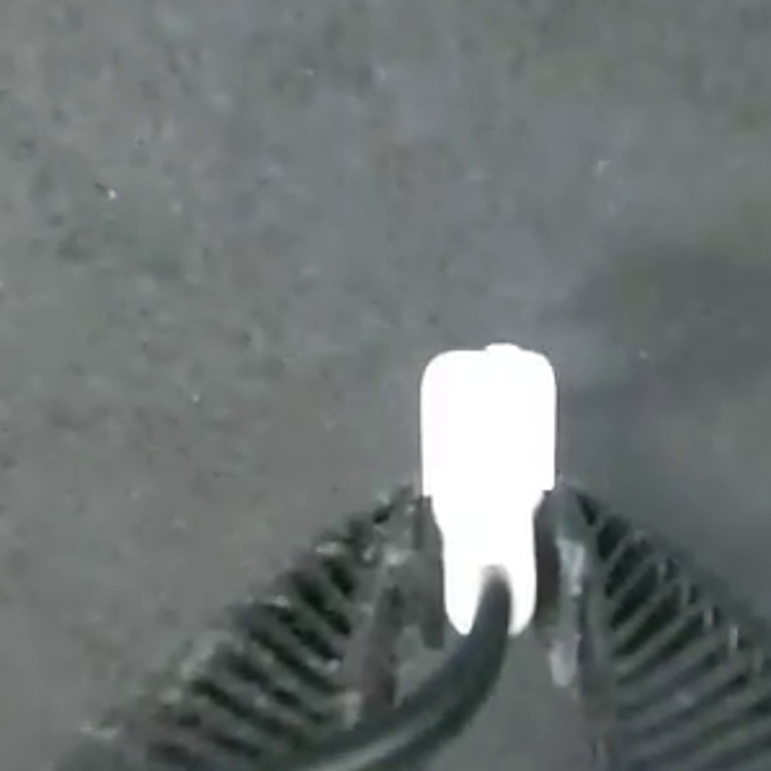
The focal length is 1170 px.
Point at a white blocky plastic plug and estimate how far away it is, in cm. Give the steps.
Position in the image: (488, 398)
Endpoints: (424, 488), (550, 488)
Size in pixels = 550 − 424 = 126 px
True size ≈ 1.4 cm
Distance = focal length × true size ÷ size in pixels = 1170 × 1.4 ÷ 126 = 13.0 cm
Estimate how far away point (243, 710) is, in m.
0.097
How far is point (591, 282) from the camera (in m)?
0.156
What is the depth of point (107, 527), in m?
0.169
